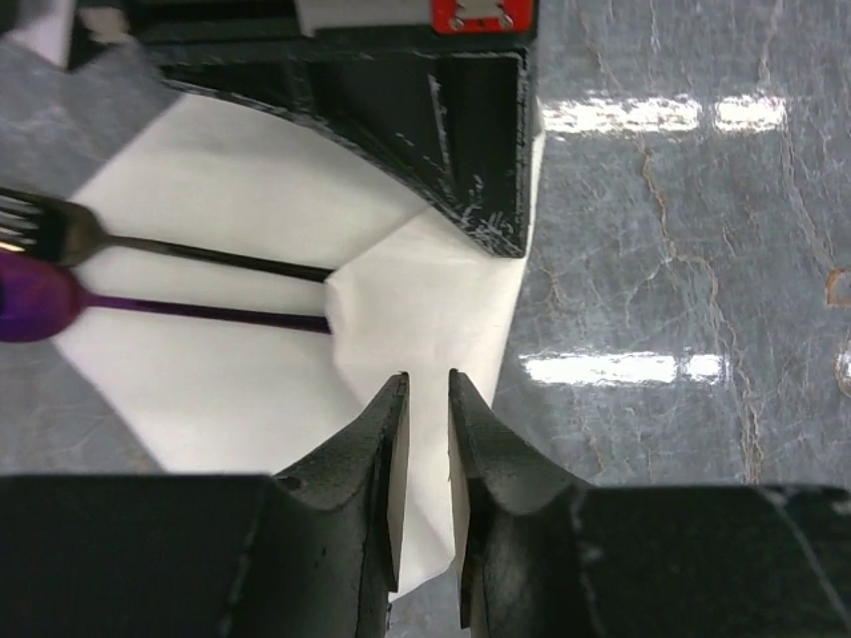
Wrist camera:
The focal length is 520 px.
Q: Which vertical line of a 3x3 composition grid lies farther from the fork at (47, 226): right or left?
Options: right | left
A: right
Q: Swinging the camera right or left: which one points it more at the purple spoon at (29, 301)?
Options: left | right
A: left
Q: If the gripper visits the purple spoon at (29, 301) and then comes home, is the outward part of the trip rightward as seen from the wrist camera?
Options: no | yes
A: no
Q: Scanning the camera image from right to left, does the fork at (47, 226) show up earlier than the gripper?
Options: yes | no
A: no
